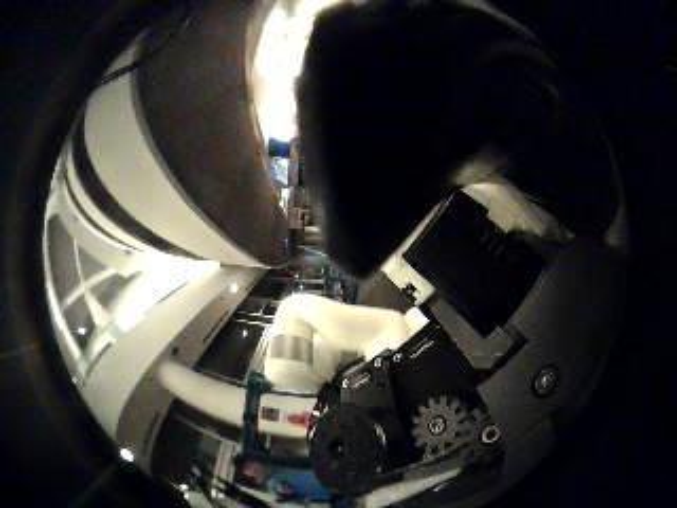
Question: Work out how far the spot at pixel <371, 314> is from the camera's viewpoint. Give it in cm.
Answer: 27.2 cm.

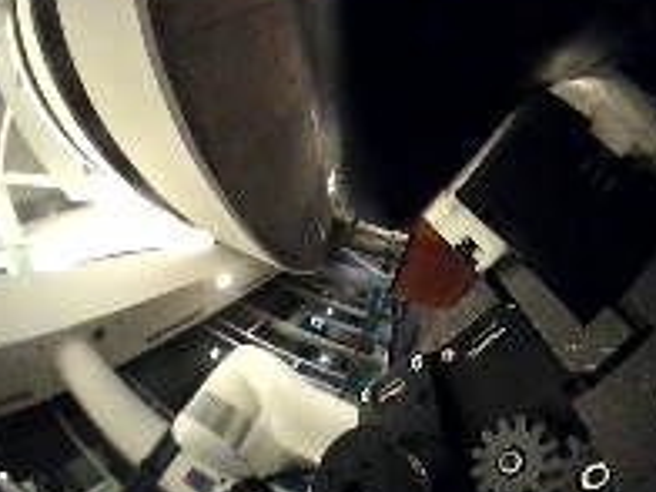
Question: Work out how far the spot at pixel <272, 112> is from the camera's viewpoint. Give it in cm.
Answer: 208.8 cm.

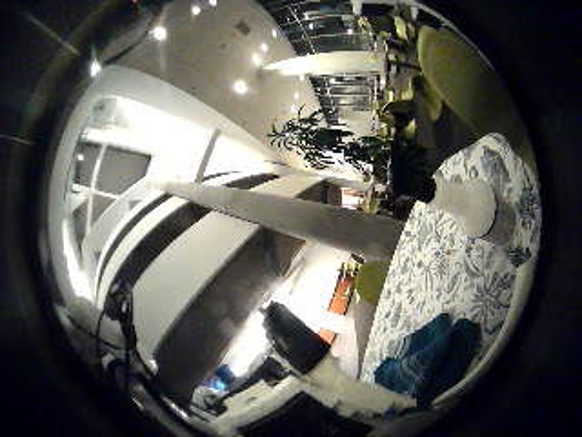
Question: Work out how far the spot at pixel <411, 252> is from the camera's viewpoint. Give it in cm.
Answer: 45.7 cm.

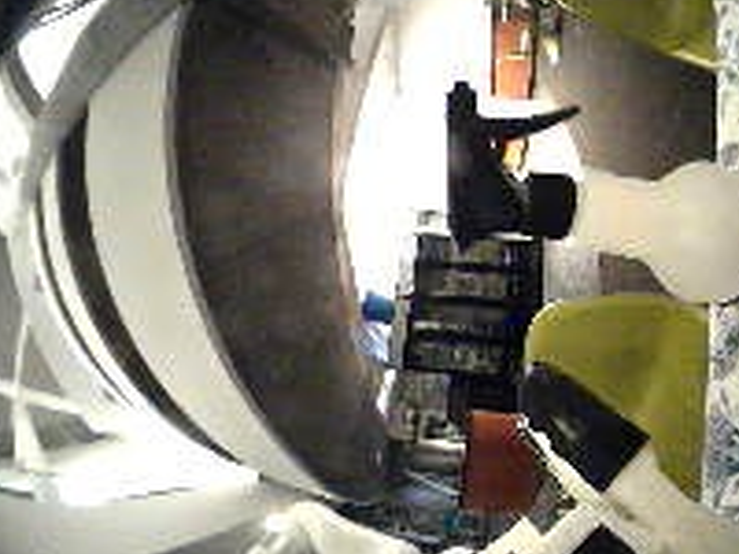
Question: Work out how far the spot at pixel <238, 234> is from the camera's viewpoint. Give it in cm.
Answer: 178.8 cm.

